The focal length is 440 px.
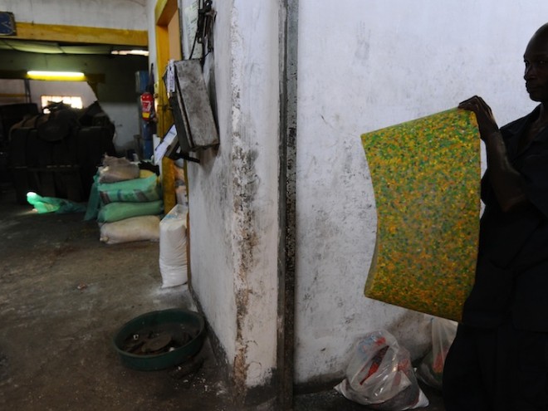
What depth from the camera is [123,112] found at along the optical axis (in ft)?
31.1

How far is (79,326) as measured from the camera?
9.69 ft

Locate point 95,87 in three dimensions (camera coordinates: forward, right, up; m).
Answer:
(9.73, -3.96, 2.61)

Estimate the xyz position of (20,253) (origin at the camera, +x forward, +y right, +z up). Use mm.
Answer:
(4471, -2572, -489)

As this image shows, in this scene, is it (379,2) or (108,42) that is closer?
(379,2)

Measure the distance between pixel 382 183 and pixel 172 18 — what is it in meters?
3.43

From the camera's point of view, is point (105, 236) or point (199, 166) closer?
point (199, 166)

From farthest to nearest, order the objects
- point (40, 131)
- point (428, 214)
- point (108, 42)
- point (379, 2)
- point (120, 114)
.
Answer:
point (120, 114), point (40, 131), point (108, 42), point (379, 2), point (428, 214)

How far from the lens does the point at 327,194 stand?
205cm

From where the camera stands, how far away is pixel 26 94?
1466 cm

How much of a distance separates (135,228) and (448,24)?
367cm

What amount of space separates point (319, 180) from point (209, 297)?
109 centimetres

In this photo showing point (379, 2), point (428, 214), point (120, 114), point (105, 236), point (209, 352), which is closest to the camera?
point (428, 214)

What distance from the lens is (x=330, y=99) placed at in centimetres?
195

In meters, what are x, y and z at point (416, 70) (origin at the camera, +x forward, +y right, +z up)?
(2.06, 0.67, 0.64)

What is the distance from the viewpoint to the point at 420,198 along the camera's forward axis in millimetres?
1357

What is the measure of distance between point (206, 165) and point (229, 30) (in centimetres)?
84

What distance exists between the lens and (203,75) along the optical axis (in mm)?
2340

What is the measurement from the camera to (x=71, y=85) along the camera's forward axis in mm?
17139

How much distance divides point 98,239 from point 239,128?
359 centimetres

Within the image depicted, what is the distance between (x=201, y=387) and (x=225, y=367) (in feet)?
0.54

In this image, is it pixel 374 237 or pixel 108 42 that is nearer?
pixel 374 237

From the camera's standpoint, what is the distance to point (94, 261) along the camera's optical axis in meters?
4.18
